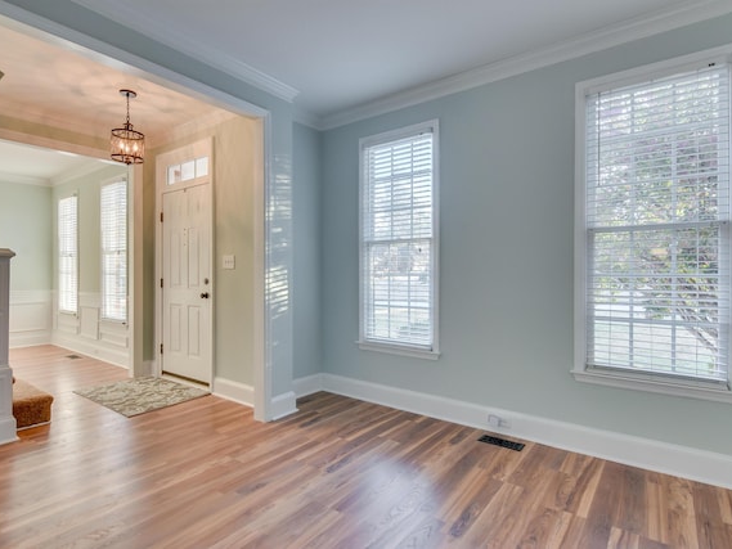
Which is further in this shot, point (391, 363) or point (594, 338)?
point (391, 363)

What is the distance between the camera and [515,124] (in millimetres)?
3119

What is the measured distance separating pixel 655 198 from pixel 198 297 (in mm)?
4012

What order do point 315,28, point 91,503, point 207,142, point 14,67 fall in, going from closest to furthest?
1. point 91,503
2. point 315,28
3. point 14,67
4. point 207,142

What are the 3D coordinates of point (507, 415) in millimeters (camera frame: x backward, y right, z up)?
(-3149, 1056, -1058)

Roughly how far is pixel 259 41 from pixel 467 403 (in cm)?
307

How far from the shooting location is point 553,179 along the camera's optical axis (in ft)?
9.70

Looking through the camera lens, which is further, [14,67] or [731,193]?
[14,67]

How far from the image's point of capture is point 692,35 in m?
2.51

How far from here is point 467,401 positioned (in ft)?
11.0

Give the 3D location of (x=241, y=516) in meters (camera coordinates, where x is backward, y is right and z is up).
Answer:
(-2.09, -0.63, -1.22)

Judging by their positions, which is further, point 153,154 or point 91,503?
point 153,154

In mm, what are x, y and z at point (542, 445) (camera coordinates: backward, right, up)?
(-2973, 1240, -1206)

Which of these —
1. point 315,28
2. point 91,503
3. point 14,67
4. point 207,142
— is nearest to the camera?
point 91,503

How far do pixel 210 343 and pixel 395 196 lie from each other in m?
2.35

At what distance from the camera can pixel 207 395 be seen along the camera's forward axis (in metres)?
4.13

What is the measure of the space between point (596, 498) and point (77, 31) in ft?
12.5

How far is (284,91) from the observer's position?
3.55 meters

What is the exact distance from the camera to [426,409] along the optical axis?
3562 mm

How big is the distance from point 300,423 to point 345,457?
0.72 metres

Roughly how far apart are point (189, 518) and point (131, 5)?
9.28 ft

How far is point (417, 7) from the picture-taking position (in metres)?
2.46

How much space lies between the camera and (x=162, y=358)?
478cm
